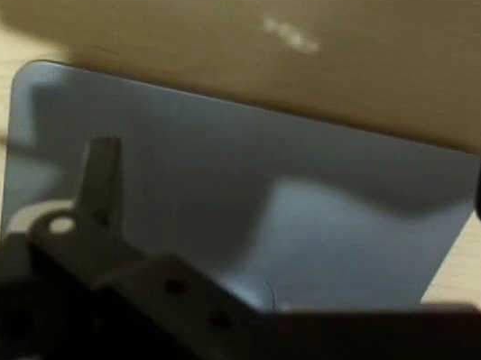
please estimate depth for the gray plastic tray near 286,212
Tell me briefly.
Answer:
Roughly 36 centimeters from the viewpoint.
